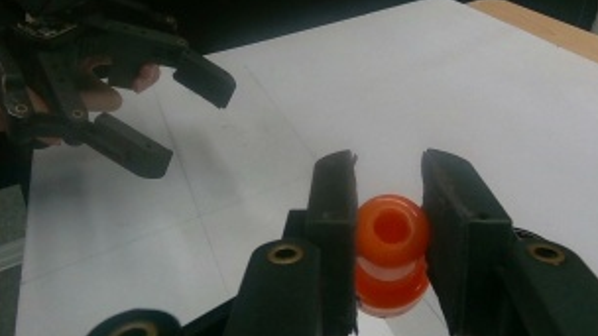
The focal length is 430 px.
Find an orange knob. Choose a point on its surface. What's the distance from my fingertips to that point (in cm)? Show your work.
Where the fingertips would meet: pixel (385, 187), depth: about 11.2 cm
Orange knob: pixel (394, 226), depth: about 9.6 cm
Ahead = object depth - fingertip depth = 9.6 - 11.2 = -1.6 cm
Right of the fingertips: about 0.1 cm
Down from the fingertips: about 0.8 cm
Total distance = sqrt(ahead^2 + right^2 + down^2) = sqrt((-1.6)^2 + 0.1^2 + 0.8^2) = 1.8 cm
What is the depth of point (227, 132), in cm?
36.1
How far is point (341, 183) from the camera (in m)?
0.090
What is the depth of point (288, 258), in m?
0.070
